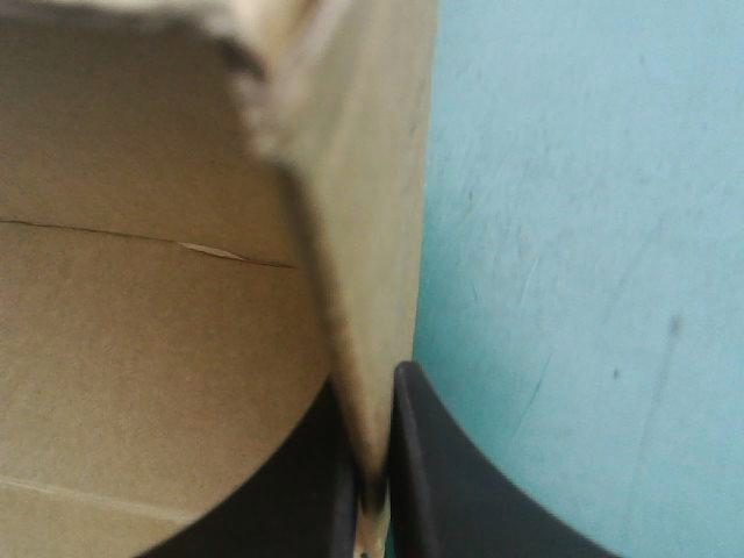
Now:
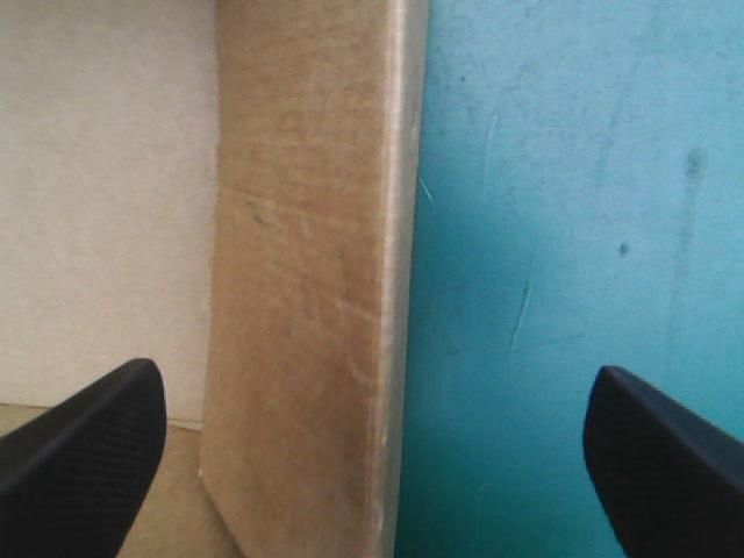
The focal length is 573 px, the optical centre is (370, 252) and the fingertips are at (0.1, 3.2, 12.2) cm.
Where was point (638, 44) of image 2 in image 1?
[646, 236]
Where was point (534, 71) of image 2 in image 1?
[570, 235]
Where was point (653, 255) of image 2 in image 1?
[638, 383]
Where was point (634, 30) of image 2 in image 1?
[644, 226]
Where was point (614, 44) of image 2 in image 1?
[629, 232]
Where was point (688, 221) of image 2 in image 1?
[667, 365]
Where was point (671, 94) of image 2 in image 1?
[665, 274]
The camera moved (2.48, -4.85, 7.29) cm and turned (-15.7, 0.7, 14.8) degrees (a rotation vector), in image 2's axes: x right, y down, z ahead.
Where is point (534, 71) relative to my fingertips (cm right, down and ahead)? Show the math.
Same point in image 1: (570, 235)
Lens distortion: small
Without the rotation = (570, 235) rotated by (15.7, -0.7, -14.8) degrees = (541, 21)
Shift in y = 21 − 71 = -50 px
Pixels from centre = 21 − 252 = -231 px
Depth = (focal length × move down − pixels from centre × move ahead) / shift = (573 × (-4.85) − (-231) × 7.29) / (-50) = (-2779.05 − (-1683.99)) / (-50) = -1095.06 / (-50) = 21.9 cm
Right of the camera = (x − centre x) × depth / focal length = (534 − 370) × 21.9 / 573 = 6.3 cm
Down from the camera = (y − centre y) × depth / focal length = (71 − 252) × 21.9 / 573 = -6.9 cm
Offset = (right, down, depth) − fingertips = (6.3, -6.9, 21.9) − (0.1, 3.2, 12.2) = (6.2, -10.1, 9.7) cm
Would closing now pinch that exact spot? no
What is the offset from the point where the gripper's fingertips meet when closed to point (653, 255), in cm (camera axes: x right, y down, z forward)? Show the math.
Same point in image 1: (638, 383)
Lens distortion: small
Without the rotation = (638, 383) rotated by (15.7, -0.7, -14.8) degrees = (632, 155)
Shift in y = 155 − 255 = -100 px
Pixels from centre = 155 − 252 = -97 px
Depth = (focal length × move down − pixels from centre × move ahead) / shift = (573 × (-4.85) − (-97) × 7.29) / (-100) = (-2779.05 − (-707.13)) / (-100) = -2071.92 / (-100) = 20.7 cm
Right of the camera = (x − centre x) × depth / focal length = (653 − 370) × 20.7 / 573 = 10.2 cm
Down from the camera = (y − centre y) × depth / focal length = (255 − 252) × 20.7 / 573 = 0.1 cm
Offset = (right, down, depth) − fingertips = (10.2, 0.1, 20.7) − (0.1, 3.2, 12.2) = (10.1, -3.1, 8.5) cm
Would closing now pinch that exact spot? no
